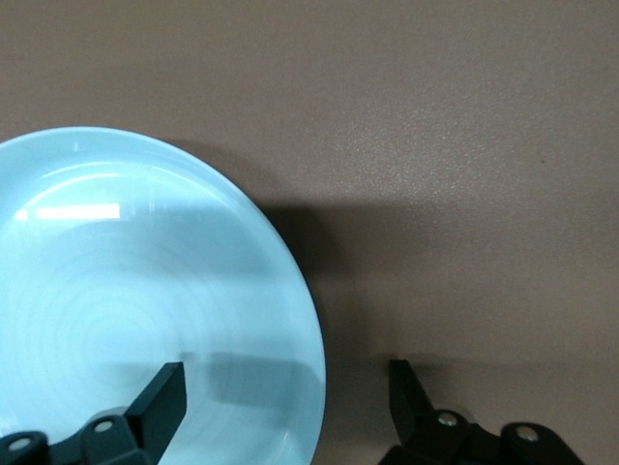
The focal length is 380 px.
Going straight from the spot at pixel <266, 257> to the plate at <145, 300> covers 5.6 centimeters.
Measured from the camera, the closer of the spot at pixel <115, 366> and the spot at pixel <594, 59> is the spot at pixel <594, 59>.
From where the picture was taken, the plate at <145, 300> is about 15.8 centimeters away.
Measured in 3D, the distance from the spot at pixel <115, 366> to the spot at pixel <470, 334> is 15.0 centimeters.
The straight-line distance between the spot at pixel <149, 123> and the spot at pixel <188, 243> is 5.1 centimeters.
